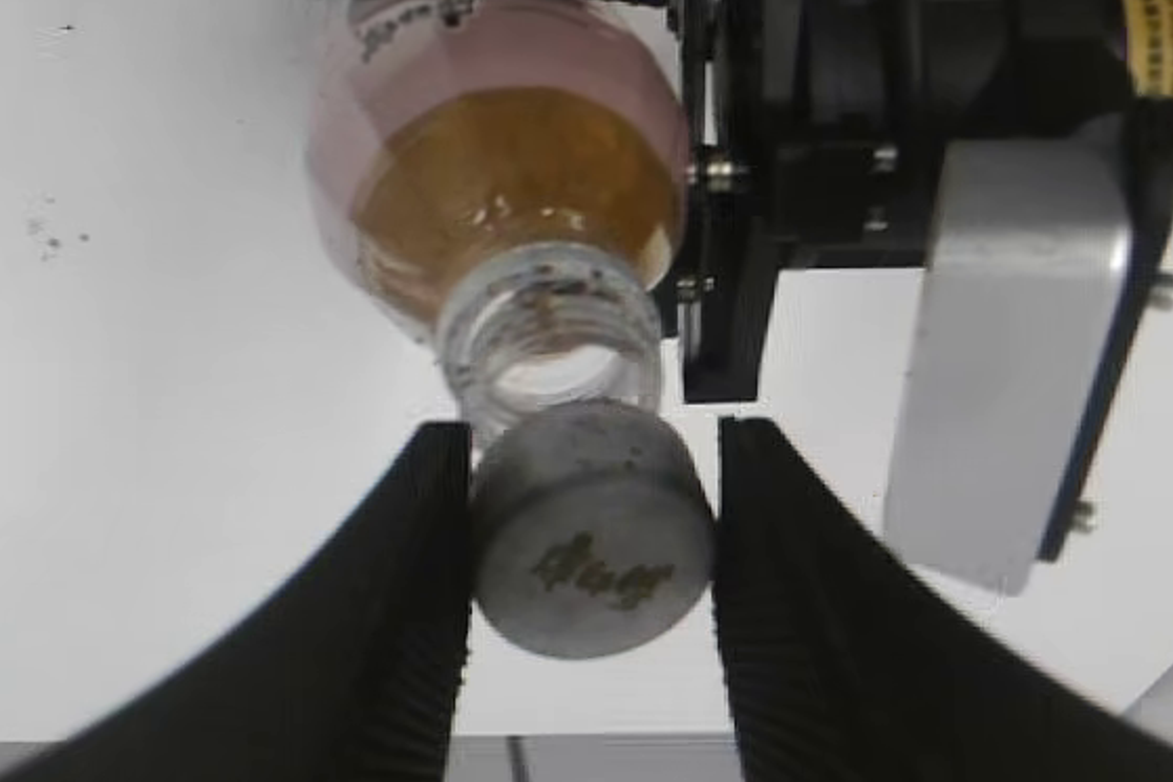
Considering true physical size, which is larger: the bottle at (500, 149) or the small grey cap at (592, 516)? the bottle
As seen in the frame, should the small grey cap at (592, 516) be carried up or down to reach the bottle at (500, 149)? up
